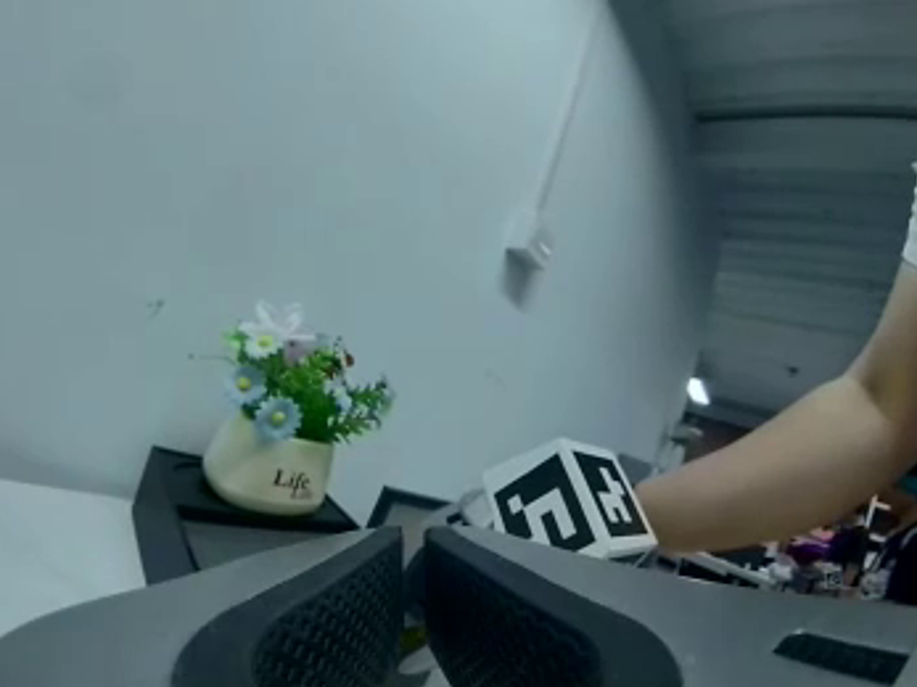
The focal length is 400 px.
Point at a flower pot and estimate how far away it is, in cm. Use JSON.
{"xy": [273, 479], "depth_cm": 34.1}
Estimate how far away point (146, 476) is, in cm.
35.7
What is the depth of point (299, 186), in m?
0.456
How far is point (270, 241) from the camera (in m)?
0.447
